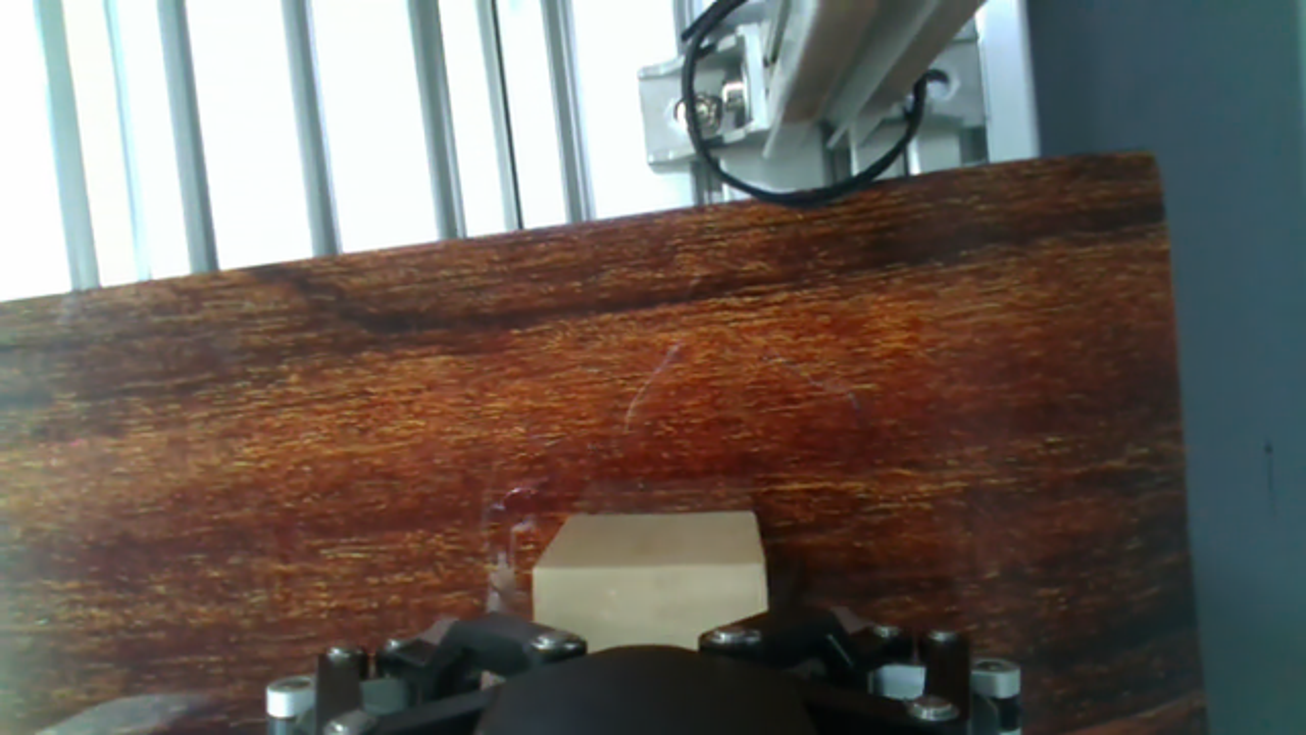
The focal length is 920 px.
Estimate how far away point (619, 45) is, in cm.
28.5
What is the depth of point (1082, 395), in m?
0.281
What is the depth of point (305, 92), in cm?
29.0
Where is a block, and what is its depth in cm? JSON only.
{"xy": [645, 578], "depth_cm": 22.8}
